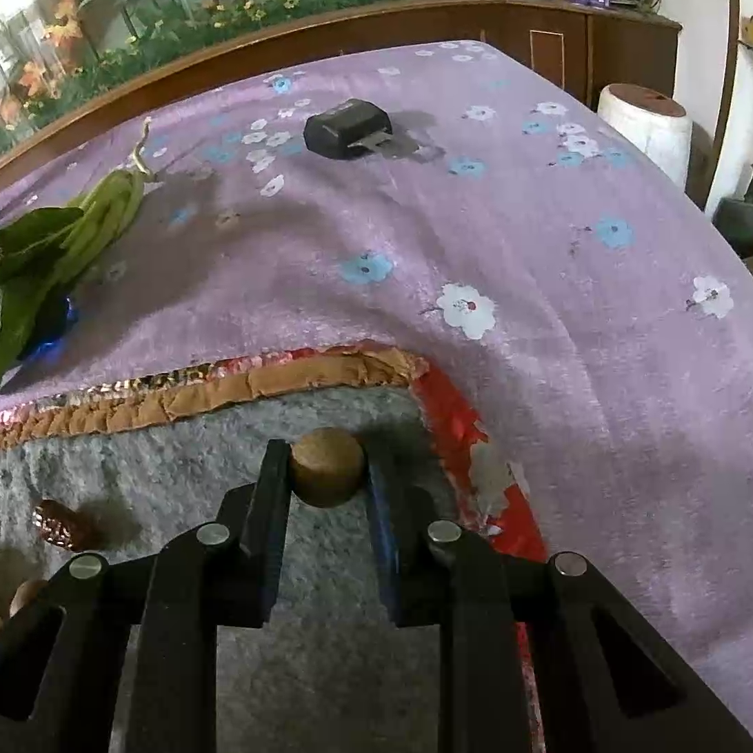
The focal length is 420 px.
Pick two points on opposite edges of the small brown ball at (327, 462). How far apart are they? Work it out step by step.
True size ≈ 2.3 cm
Endpoints: (327, 427), (327, 507)
Size in the image = 507 - 427 = 80 px
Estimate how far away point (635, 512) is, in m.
0.10
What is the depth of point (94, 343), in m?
0.20
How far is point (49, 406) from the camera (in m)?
0.17
